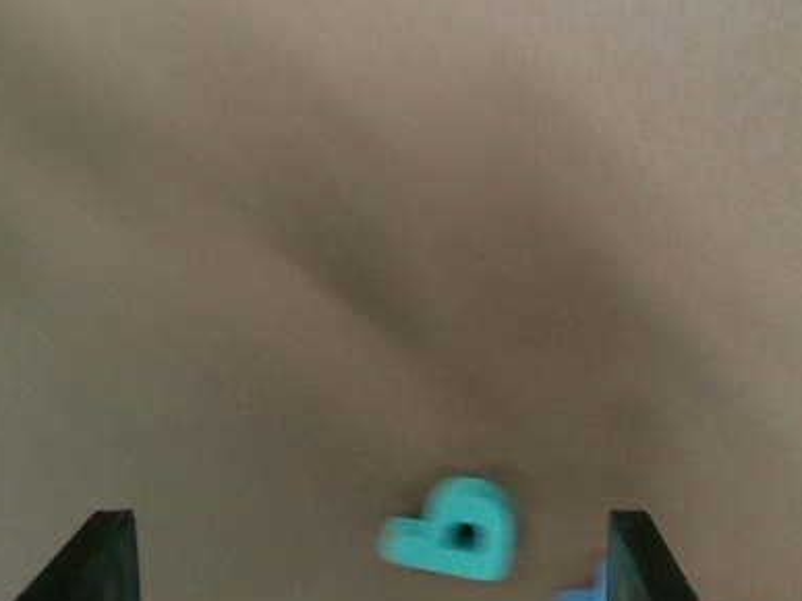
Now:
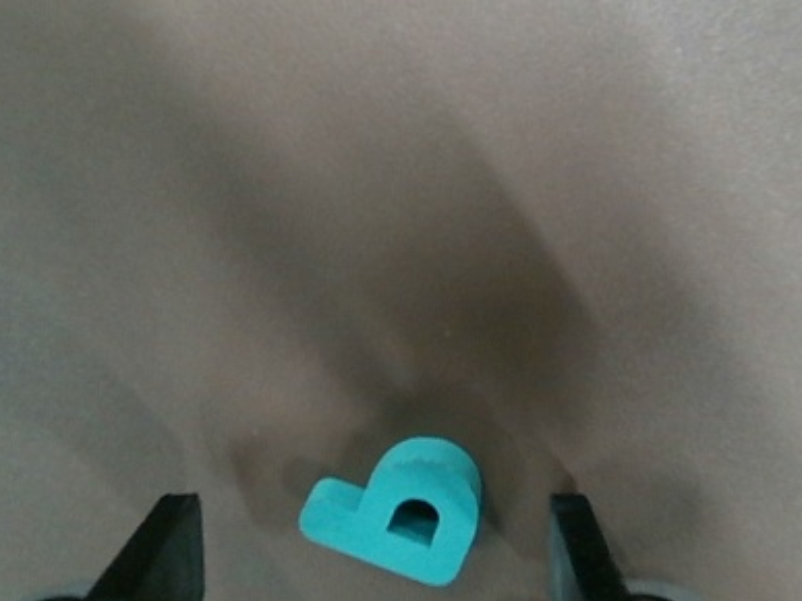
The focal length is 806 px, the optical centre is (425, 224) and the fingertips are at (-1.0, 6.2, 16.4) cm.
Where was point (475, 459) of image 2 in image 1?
[506, 487]
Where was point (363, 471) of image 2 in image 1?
[419, 507]
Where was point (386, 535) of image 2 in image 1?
[442, 549]
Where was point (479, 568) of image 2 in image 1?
[521, 564]
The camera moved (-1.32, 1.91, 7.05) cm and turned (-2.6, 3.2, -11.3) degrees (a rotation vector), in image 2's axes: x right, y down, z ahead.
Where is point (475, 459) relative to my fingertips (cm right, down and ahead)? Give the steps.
In image 1: (506, 487)
Lens distortion: small
With the camera's turn undone = (506, 487) rotated by (2.6, -3.2, 11.3) degrees = (412, 453)
Parallax in x = 412 − 475 = -63 px
Pixels from centre = 412 − 425 = -13 px
Depth = (focal length × move right − pixels from centre × move ahead) / parallax = (806 × (-1.32) − (-13) × 7.05) / (-63) = (-1063.92 − (-91.65)) / (-63) = -972.27 / (-63) = 15.4 cm
Right of the camera = (x − centre x) × depth / focal length = (475 − 425) × 15.4 / 806 = 1.0 cm
Down from the camera = (y − centre y) × depth / focal length = (459 − 224) × 15.4 / 806 = 4.5 cm
Offset = (right, down, depth) − fingertips = (1.0, 4.5, 15.4) − (-1.0, 6.2, 16.4) = (2.0, -1.7, -1.0) cm
Would closing now pinch that exact spot? maybe
